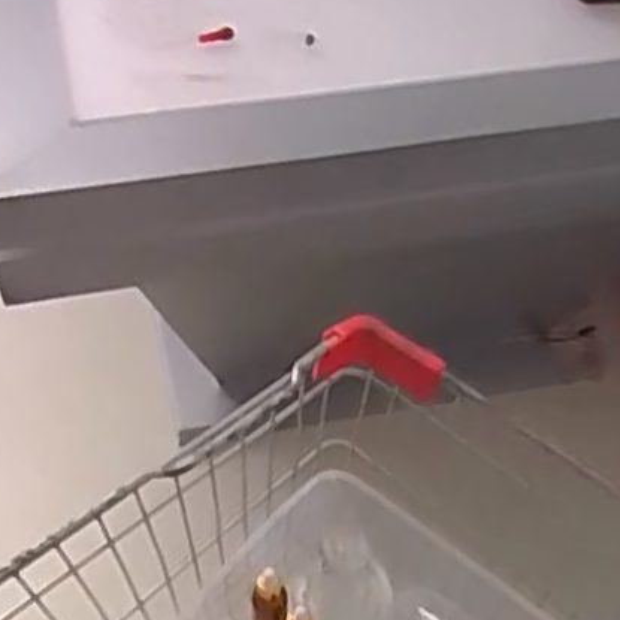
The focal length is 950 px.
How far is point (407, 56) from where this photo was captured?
1061 millimetres

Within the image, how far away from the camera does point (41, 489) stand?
5.408 feet

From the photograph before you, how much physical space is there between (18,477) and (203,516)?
39.29 inches

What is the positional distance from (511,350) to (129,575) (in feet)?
3.721

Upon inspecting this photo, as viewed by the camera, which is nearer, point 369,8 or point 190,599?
point 190,599

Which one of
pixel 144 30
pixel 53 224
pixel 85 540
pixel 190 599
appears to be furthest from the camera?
pixel 144 30

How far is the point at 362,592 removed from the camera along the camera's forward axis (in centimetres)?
87.4

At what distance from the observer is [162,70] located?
1.023 metres

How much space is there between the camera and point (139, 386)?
170.5 centimetres

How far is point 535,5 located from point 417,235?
1.028 feet

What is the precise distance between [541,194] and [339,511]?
1.375 ft

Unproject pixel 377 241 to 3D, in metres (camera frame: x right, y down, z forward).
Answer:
(0.074, -0.077, 1.074)

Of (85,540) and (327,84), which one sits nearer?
(85,540)

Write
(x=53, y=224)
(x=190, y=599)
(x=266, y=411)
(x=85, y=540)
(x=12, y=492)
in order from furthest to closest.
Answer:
(x=12, y=492)
(x=53, y=224)
(x=190, y=599)
(x=266, y=411)
(x=85, y=540)

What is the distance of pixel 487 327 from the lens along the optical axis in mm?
1696

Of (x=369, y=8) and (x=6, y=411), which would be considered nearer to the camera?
(x=369, y=8)

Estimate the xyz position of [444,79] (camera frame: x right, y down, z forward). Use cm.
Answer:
(14.4, -24.9, 104.2)

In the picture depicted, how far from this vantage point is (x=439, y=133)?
3.226ft

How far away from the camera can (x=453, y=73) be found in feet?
3.458

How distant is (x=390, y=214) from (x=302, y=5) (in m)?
0.268

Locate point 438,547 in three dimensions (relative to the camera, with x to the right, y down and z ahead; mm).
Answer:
(109, 204, 833)

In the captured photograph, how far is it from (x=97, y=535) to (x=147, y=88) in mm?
554

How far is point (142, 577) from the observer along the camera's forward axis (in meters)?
0.716
